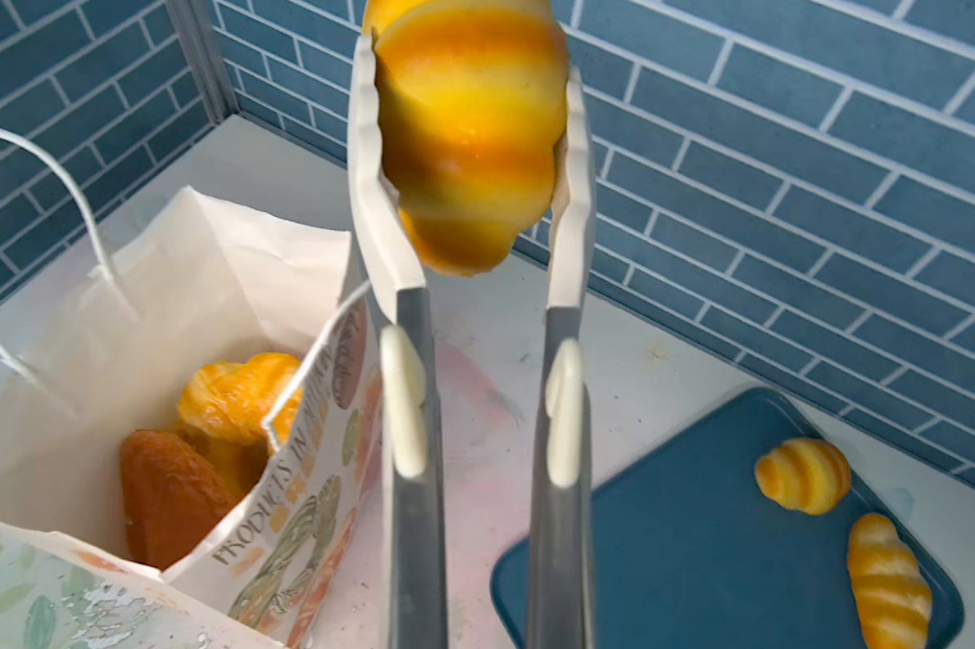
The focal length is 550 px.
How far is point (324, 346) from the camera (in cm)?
29.9
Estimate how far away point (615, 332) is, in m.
0.653
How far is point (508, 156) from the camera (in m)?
0.132
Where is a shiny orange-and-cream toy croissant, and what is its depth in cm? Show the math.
Location: (460, 23)
Endpoints: (380, 108), (565, 83)
Span in pixels = √((565 − 380)² + (108 − 83)²) = 187 px
Real span ≈ 4.5 cm
Depth = focal length × real span / span in pixels = 550 × 4.5 / 187 = 13.2 cm
